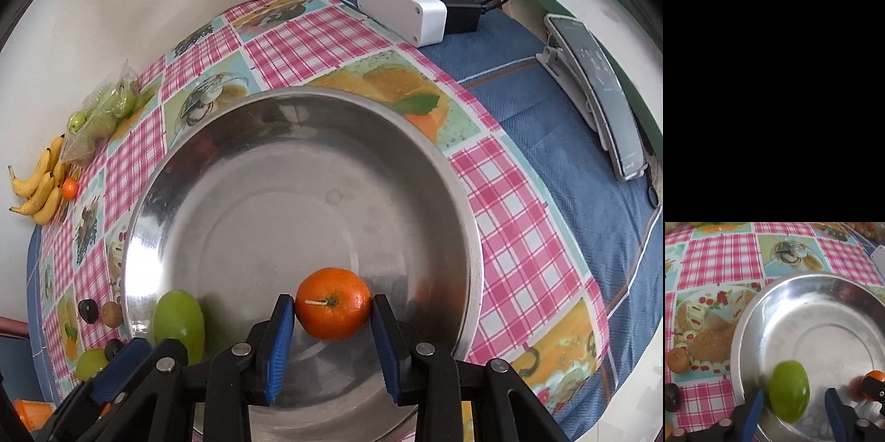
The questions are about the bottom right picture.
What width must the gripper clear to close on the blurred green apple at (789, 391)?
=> 3.6 centimeters
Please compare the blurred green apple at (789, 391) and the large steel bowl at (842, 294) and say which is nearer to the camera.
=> the blurred green apple
